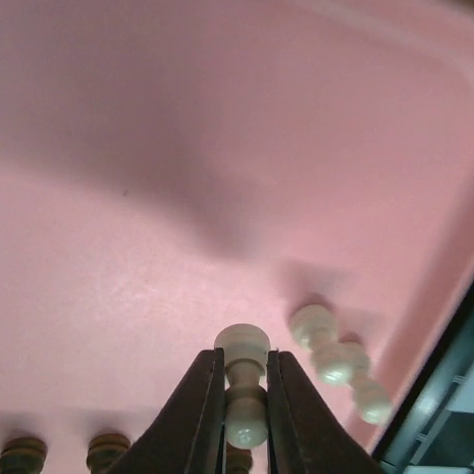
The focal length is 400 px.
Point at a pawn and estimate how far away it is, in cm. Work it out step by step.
Location: (245, 344)
Opposite edges: (242, 324), (242, 449)
Span in the image = 449 − 324 = 125 px
Actual span ≈ 3.0 cm
Distance from the camera = focal length × actual span / span in the image = 400 × 3.0 / 125 = 9.6 cm
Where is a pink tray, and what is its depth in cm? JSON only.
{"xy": [163, 165], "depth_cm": 11.0}
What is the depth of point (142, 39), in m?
0.096
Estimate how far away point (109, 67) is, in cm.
9.8
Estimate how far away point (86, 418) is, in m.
0.143
